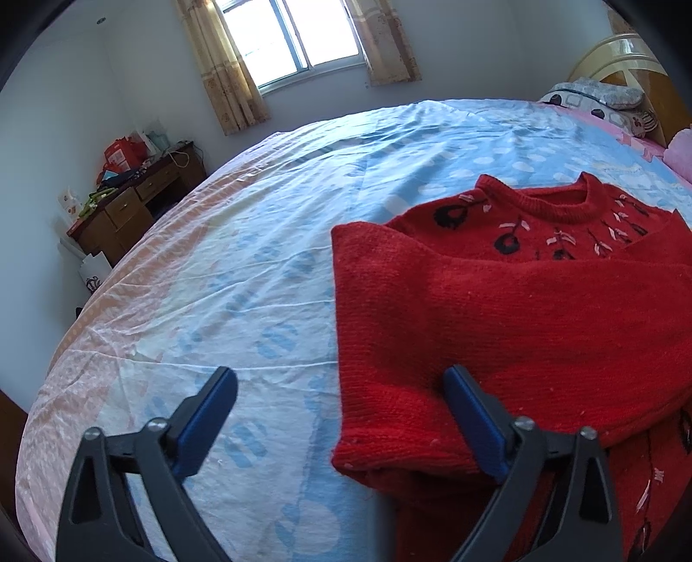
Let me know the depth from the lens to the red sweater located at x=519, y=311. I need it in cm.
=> I'd estimate 11.2 cm.
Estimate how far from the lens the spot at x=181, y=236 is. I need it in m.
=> Roughly 0.356 m.
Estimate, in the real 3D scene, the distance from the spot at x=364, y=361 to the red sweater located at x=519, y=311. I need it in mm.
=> They're about 83 mm apart.
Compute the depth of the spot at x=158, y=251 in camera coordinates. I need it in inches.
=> Roughly 13.8 in from the viewpoint.
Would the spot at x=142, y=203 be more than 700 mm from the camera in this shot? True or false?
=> true
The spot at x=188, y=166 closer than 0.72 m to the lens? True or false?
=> false
